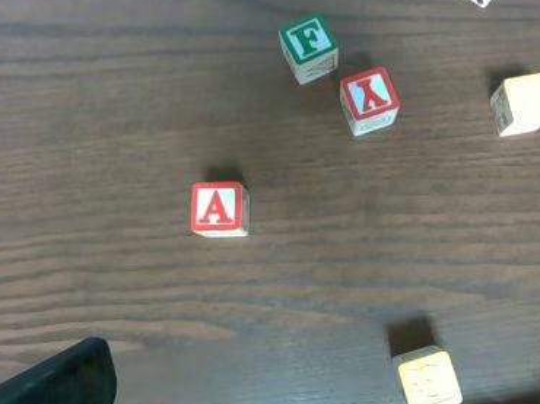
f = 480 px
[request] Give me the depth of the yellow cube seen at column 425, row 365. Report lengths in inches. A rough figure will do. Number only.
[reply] 11
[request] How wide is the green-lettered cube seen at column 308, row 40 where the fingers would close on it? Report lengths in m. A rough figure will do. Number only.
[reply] 0.03
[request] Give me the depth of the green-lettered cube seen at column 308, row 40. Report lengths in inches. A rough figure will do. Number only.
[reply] 12
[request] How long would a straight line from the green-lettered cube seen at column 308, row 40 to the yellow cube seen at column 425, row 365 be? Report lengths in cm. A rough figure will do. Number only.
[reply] 21
